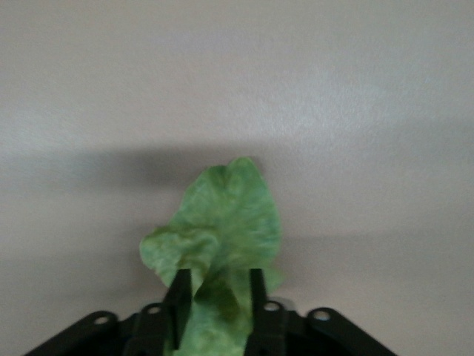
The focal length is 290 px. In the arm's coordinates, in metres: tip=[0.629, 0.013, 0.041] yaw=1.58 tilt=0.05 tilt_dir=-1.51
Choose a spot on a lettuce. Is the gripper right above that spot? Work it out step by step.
Lettuce: at (219, 242)
Spot straight below the gripper: (219, 283)
Offset right in the picture ≈ -0.001 m
Offset up in the picture ≈ 0.022 m
Picture right, in the arm's axes = (cos(yaw), sin(yaw)) = (cos(1.58), sin(1.58)) = (-0.009, 1.000)
Picture up, in the arm's axes = (-sin(yaw), cos(yaw)) = (-1.000, -0.009)
Move = offset right × picture right + offset up × picture up = -0.001 × (-0.009, 1.000) + 0.022 × (-1.000, -0.009) = (-0.022, -0.001) m
Goal = tip + move = (0.629, 0.013) + (-0.022, -0.001) = (0.607, 0.012) m
Length of the move = √((-0.022)² + (-0.001)²) = 0.022 m
Lined up (within 0.02 m)? 0.022 ≥ 0.02, so no
